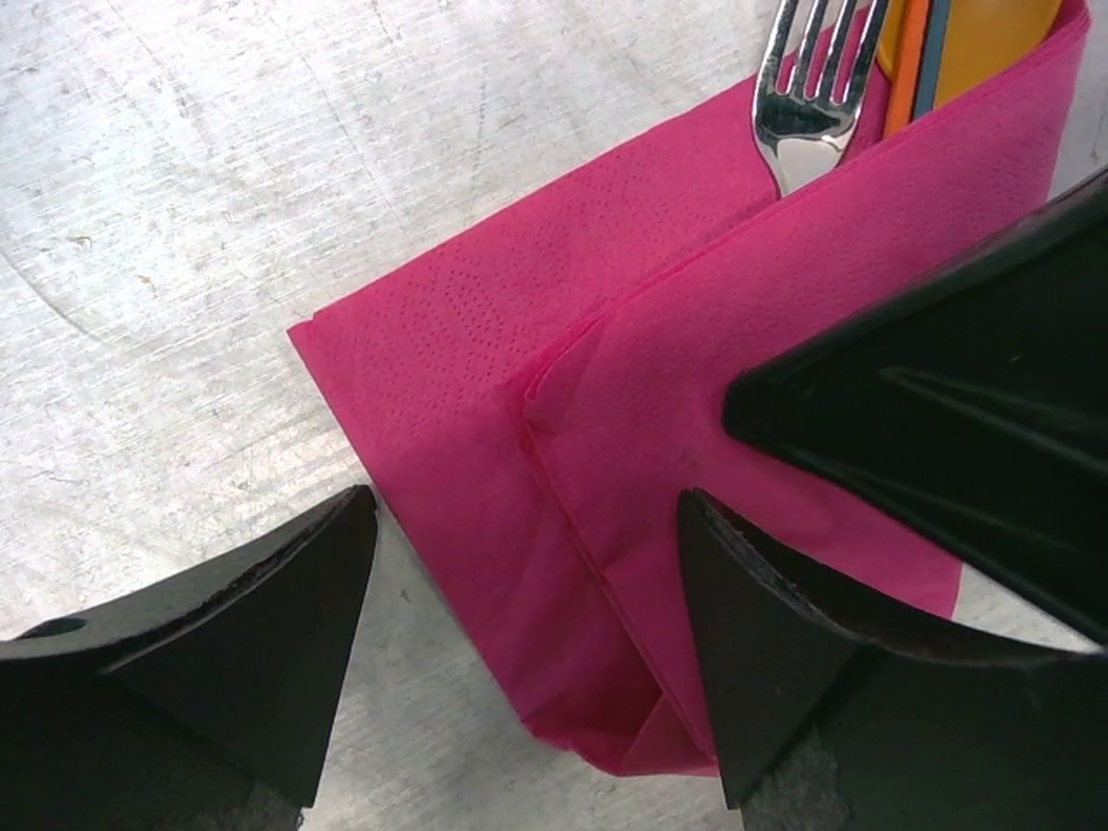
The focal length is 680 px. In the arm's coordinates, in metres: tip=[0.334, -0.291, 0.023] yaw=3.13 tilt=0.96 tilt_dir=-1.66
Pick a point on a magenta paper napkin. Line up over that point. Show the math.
Magenta paper napkin: pixel (525, 381)
Spot straight below the gripper: (526, 500)
Offset right in the picture ≈ 0.000 m
Offset up in the picture ≈ 0.026 m
Picture right, in the arm's axes = (cos(yaw), sin(yaw)) = (cos(3.13), sin(3.13)) = (-1.000, 0.012)
Picture up, in the arm's axes = (-sin(yaw), cos(yaw)) = (-0.012, -1.000)
Move = offset right * picture right + offset up * picture up = 0.000 * (-1.000, 0.012) + 0.026 * (-0.012, -1.000) = (0.000, -0.026) m
Goal = tip + move = (0.334, -0.291) + (0.000, -0.026) = (0.334, -0.317) m
Length of the move = sqrt(0.000^2 + (-0.026)^2) = 0.026 m
Lined up to begin with (within 0.02 m)? 0.026 >= 0.02, so no
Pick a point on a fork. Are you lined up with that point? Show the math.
Fork: pixel (802, 130)
Spot straight below the gripper: (526, 500)
Offset right in the picture ≈ 0.066 m
Offset up in the picture ≈ 0.089 m
Picture right, in the arm's axes = (cos(yaw), sin(yaw)) = (cos(3.13), sin(3.13)) = (-1.000, 0.012)
Picture up, in the arm's axes = (-sin(yaw), cos(yaw)) = (-0.012, -1.000)
Move = offset right * picture right + offset up * picture up = 0.066 * (-1.000, 0.012) + 0.089 * (-0.012, -1.000) = (-0.067, -0.088) m
Goal = tip + move = (0.334, -0.291) + (-0.067, -0.088) = (0.267, -0.379) m
Length of the move = sqrt((-0.067)^2 + (-0.088)^2) = 0.111 m
Lined up (within 0.02 m)? 0.111 >= 0.02, so no
